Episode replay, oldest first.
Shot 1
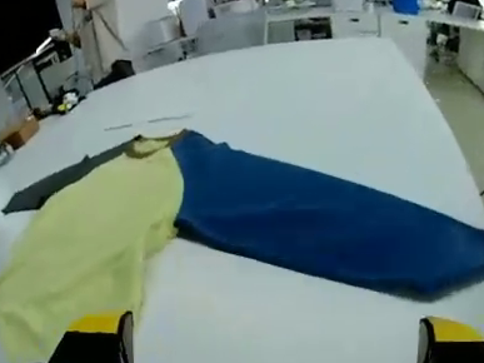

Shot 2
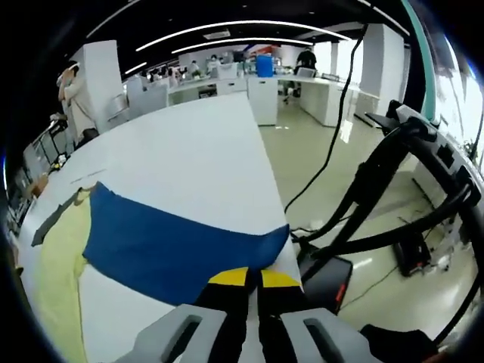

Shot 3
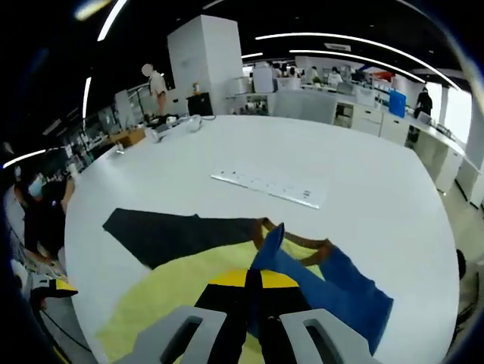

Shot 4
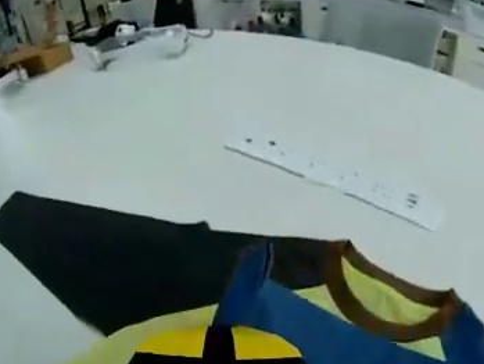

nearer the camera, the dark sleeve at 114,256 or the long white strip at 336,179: dark sleeve
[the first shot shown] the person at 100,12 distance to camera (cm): 118
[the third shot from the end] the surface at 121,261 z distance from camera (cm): 14
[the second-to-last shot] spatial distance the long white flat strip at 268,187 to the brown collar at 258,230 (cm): 13
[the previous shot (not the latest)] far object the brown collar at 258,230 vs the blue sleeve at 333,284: brown collar
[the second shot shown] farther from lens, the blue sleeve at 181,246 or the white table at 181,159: white table
